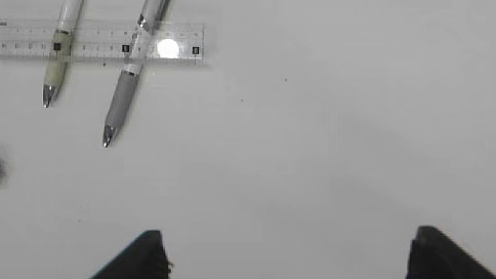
With respect to the gripper tips, the lateral displacement of the ruler is 190 mm left.
Measured along the approach axis, the fingertips are short of the ruler by 263 mm.
